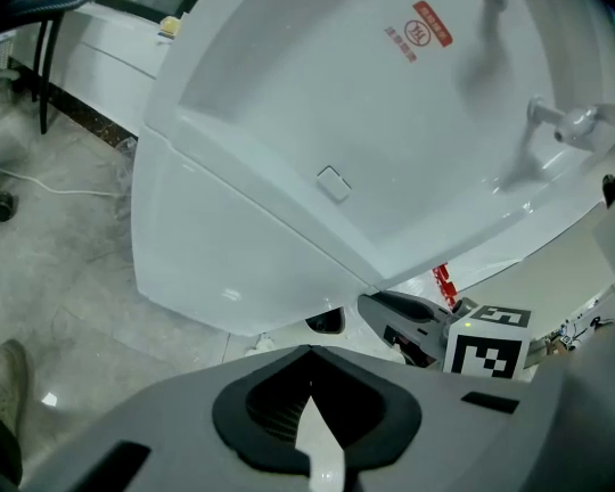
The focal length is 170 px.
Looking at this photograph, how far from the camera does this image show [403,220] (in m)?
0.16

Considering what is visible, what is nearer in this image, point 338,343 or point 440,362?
point 440,362

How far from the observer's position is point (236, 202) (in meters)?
0.12

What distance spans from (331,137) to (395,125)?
48mm

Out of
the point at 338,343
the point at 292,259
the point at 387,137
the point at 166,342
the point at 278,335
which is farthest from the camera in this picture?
the point at 338,343

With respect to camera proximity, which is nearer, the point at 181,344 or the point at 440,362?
the point at 440,362

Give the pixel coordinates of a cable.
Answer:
[63,191]

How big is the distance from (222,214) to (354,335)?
78.1cm

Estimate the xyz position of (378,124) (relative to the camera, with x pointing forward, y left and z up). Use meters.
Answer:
(0.107, -0.051, 0.088)

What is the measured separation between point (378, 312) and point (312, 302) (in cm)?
8.7

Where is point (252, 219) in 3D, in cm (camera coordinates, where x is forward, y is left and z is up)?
(13.3, 4.4, 2.2)

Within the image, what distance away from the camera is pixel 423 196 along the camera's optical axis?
14.2 cm

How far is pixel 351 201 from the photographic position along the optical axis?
6.07 inches

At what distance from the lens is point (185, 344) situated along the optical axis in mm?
312

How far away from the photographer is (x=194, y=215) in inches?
5.21

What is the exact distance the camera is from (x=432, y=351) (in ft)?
0.45

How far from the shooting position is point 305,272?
0.18m

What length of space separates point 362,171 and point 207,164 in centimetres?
11.6
